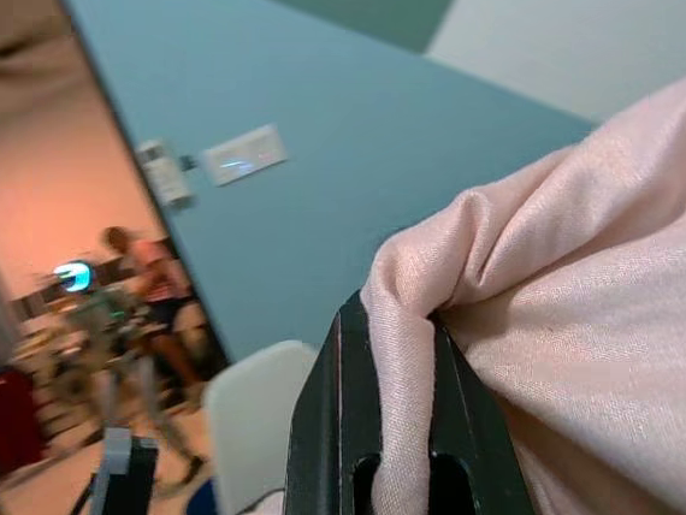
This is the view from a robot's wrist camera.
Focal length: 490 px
How far away from the viewer does the surface at (x=637, y=166) sit? Answer: 8.4 cm.
Which one is farther, camera-wise: the surface at (x=649, y=147) or the surface at (x=200, y=199)? Answer: The surface at (x=200, y=199).
What distance separates the surface at (x=480, y=439) from the camera? Answer: 6.9 cm.
the depth at the surface at (x=566, y=164)? Answer: 9.1 cm.
Along the viewing direction, how far away is the surface at (x=650, y=376)? Answer: 7.7 cm.
How far does the camera sit from the surface at (x=615, y=232)? Answer: 8.6 cm.
